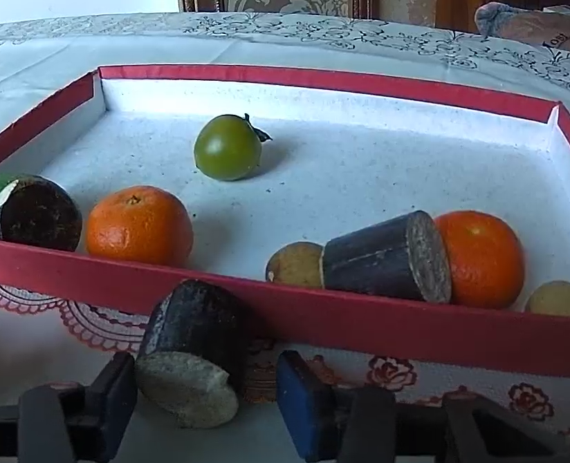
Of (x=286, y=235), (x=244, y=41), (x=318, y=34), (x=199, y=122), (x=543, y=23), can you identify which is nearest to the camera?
(x=286, y=235)

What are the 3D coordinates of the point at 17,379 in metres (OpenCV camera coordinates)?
(-0.096, 0.055, 0.164)

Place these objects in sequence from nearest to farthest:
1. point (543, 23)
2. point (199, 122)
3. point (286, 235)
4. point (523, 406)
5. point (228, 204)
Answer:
point (523, 406) < point (286, 235) < point (228, 204) < point (199, 122) < point (543, 23)

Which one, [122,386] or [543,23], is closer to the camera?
[122,386]

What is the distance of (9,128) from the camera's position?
265mm

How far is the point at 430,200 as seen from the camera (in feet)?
0.840

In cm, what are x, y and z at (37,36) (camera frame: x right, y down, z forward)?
(-31.2, -25.6, 57.8)

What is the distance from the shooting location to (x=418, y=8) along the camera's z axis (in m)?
1.143

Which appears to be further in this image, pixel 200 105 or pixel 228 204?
pixel 200 105

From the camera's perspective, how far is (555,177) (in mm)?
278

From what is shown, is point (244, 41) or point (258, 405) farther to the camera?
point (244, 41)

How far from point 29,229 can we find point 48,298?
31mm

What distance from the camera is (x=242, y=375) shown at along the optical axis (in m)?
0.154

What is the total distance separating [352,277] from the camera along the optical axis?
16.4cm

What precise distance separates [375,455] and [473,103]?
0.907 ft

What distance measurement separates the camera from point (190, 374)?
14.4cm

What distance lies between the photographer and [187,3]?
0.855 meters

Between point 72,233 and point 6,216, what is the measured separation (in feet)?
0.100

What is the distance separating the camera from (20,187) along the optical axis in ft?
0.629

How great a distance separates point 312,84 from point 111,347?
0.211m

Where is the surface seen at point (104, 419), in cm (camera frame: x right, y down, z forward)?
(-3.5, 3.8, 9.4)

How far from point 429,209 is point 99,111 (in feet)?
0.767

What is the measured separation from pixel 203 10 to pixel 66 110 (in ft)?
2.146
